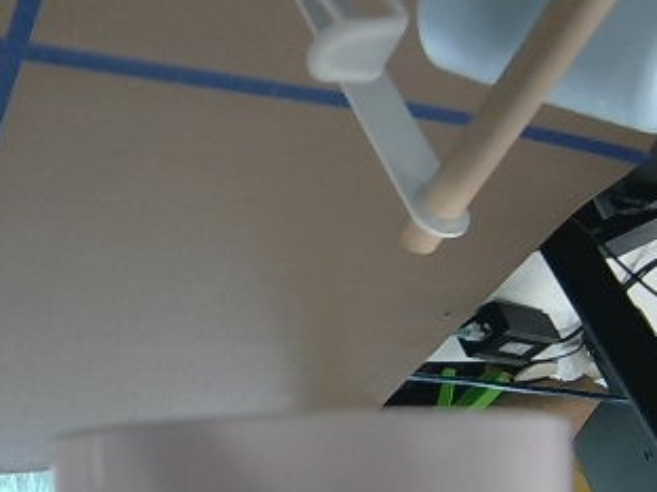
What's the straight distance from the point at x=76, y=255 over to the point at x=163, y=333?
A: 19 cm
B: 11 cm
C: 33 cm
B
What's the straight distance from the point at x=38, y=120 over to the point at x=306, y=194?
A: 17 cm
B: 8 cm
C: 35 cm
D: 73 cm
A
What's the straight distance from the point at x=485, y=438 over to the point at x=373, y=326?
A: 61 cm
B: 91 cm
C: 135 cm
A
